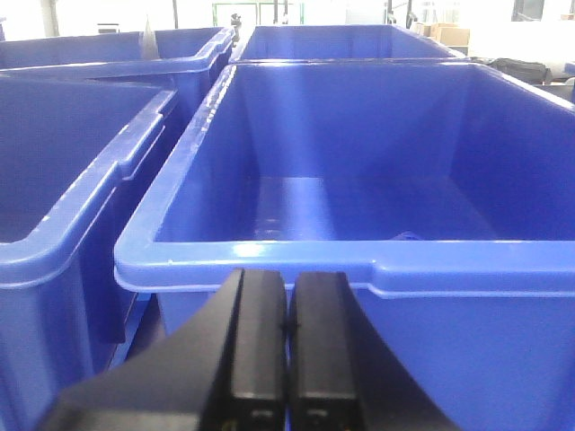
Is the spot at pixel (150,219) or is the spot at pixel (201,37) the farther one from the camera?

spot at pixel (201,37)

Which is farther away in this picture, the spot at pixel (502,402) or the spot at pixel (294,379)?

spot at pixel (502,402)

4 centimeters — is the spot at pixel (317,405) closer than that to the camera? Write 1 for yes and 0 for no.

0

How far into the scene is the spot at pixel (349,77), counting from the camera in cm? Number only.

61.4

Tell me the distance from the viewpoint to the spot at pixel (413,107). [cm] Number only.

62.8

